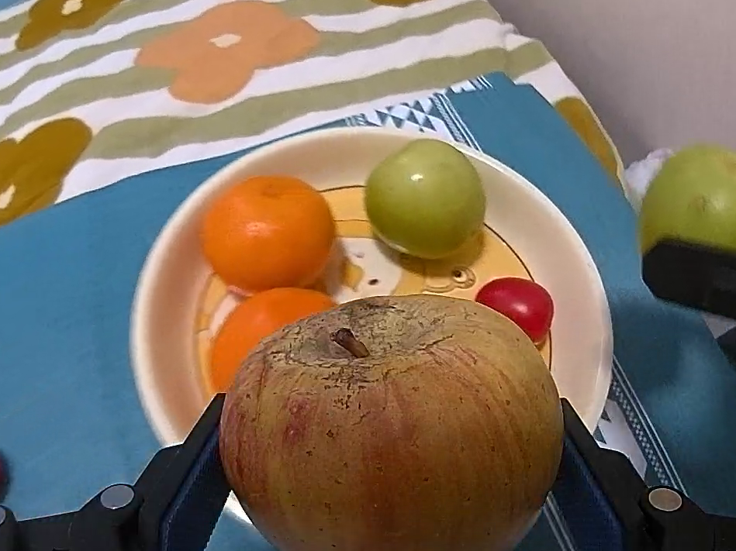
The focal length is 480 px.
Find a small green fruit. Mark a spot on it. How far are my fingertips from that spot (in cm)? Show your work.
Where the fingertips would meet: pixel (393, 404), depth ≈ 13.1 cm
Small green fruit: pixel (426, 198), depth ≈ 19.7 cm
Forward = object depth − fingertip depth = 19.7 − 13.1 = 6.6 cm
Right of the fingertips ≈ 1.4 cm
Down from the fingertips ≈ -6.9 cm
Total distance = √(forward² + right² + down²) = √(6.6² + 1.4² + (-6.9)²) = 9.7 cm
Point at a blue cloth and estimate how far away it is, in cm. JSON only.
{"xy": [9, 300], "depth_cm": 20.2}
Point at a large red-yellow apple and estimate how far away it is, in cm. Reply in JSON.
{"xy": [389, 443], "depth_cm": 7.4}
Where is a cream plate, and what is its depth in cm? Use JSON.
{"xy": [583, 269], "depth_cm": 19.6}
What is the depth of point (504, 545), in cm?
8.5
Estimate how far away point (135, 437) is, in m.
0.174
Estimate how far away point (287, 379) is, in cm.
8.5
